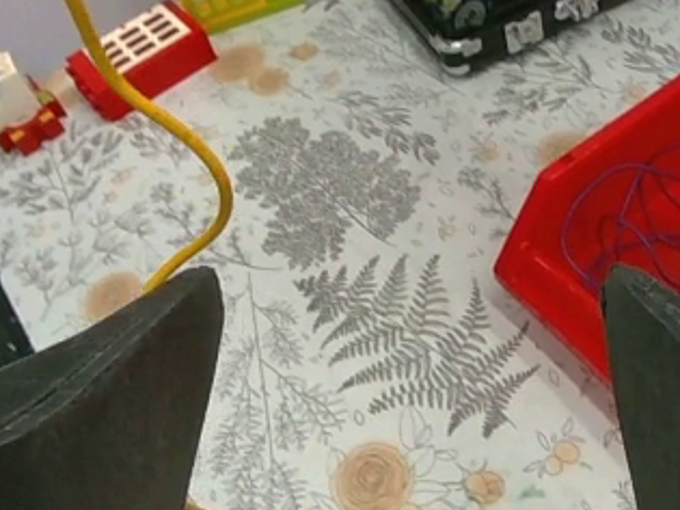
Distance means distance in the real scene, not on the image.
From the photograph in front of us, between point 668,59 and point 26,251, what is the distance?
18.07 inches

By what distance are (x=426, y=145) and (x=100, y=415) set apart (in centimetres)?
48.2

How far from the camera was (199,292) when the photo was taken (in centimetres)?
13.8

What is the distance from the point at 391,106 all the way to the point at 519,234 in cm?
19.2

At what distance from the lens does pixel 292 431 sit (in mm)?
467

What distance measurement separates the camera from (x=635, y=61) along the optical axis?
564 millimetres

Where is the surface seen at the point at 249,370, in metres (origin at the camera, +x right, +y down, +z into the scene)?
(-0.050, 0.065, 0.496)

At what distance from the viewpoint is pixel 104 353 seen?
10.5 cm

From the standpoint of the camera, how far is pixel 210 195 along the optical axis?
58.9 cm

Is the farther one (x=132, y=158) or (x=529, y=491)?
(x=132, y=158)

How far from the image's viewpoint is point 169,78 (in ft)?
2.174

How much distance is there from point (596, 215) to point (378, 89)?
217 mm

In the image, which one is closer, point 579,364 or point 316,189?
point 579,364

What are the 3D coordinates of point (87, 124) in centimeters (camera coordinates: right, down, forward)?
(-19.4, -10.2, 66.6)

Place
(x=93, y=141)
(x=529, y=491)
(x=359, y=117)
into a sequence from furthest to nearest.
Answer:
(x=93, y=141) > (x=359, y=117) > (x=529, y=491)

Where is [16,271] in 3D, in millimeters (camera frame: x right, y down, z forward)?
(-215, 9, 590)

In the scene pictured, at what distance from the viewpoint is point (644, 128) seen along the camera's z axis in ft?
1.426

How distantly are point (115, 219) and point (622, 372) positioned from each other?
1.654ft

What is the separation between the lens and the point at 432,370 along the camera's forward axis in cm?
46.7

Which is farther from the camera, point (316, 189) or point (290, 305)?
point (316, 189)

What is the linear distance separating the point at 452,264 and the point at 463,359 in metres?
0.064

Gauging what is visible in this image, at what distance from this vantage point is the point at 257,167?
1.945ft

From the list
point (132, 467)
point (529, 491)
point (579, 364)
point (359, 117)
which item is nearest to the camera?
point (132, 467)
